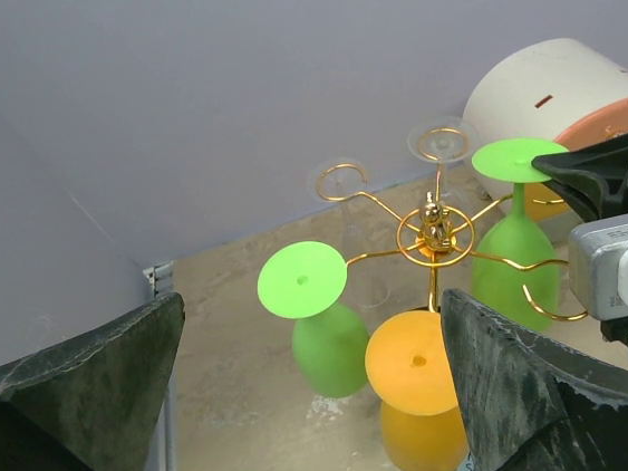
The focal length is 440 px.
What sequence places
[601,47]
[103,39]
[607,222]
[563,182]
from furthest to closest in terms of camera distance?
[601,47]
[103,39]
[563,182]
[607,222]

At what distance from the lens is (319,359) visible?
16.22 inches

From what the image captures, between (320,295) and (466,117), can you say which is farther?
(466,117)

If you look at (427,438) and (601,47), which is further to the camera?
(601,47)

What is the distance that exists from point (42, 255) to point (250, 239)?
0.340m

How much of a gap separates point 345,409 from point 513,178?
1.305 ft

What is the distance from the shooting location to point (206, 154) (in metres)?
0.691

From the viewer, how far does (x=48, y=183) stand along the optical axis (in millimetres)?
630

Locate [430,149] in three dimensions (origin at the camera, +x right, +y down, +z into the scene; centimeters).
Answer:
(11.4, -8.5, 42.0)

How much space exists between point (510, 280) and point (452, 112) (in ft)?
1.470

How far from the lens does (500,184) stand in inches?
23.02

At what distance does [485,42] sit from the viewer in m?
0.662

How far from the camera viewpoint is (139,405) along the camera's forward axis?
0.378 feet

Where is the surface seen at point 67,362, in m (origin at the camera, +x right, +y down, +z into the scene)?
(-0.049, 0.025, 0.089)

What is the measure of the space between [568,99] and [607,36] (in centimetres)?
33.7

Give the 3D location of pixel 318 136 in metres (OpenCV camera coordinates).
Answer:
(0.008, -0.164, 0.717)

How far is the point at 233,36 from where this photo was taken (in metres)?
0.573

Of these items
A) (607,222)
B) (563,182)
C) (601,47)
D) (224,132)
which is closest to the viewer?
(607,222)

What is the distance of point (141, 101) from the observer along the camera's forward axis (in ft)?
1.987

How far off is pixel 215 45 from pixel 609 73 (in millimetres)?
502

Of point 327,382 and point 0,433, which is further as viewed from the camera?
point 327,382

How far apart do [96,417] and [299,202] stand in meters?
0.720

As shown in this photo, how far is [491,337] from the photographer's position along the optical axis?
0.101 meters
